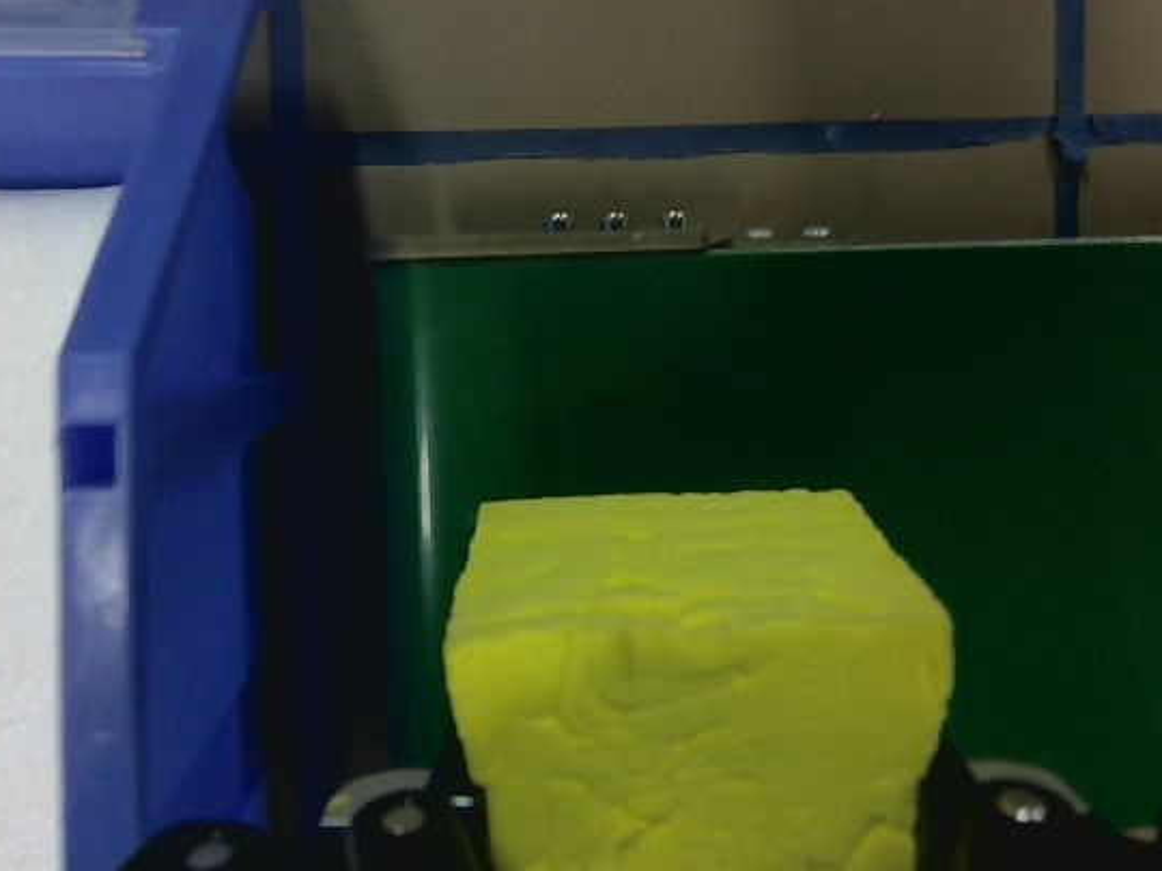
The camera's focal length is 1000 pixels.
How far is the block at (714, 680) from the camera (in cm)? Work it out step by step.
True span: about 6.4 cm
Endpoints: (448, 680), (952, 680)
Span in pixels = 952 - 448 = 504 px
Depth = focal length * true span / span in pixels = 1000 * 6.4 / 504 = 12.7 cm
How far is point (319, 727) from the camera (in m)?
0.32
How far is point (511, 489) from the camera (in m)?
0.25
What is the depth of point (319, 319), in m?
0.32
